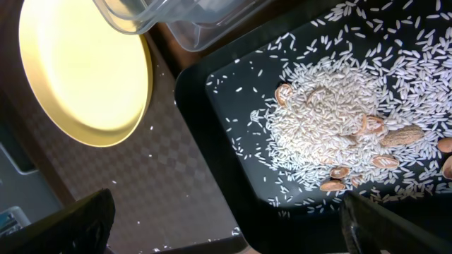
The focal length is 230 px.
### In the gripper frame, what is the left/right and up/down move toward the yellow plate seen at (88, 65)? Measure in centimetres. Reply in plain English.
To line the gripper up with the yellow plate seen at (88, 65) in its own frame, it should move 16.1 centimetres left and 2.4 centimetres up.

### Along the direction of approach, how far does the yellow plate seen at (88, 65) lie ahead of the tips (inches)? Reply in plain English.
The remaining forward travel before the fingers are even with the yellow plate seen at (88, 65) is 7.9 inches.

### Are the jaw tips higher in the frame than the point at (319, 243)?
Yes.

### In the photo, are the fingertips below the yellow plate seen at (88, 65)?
Yes.

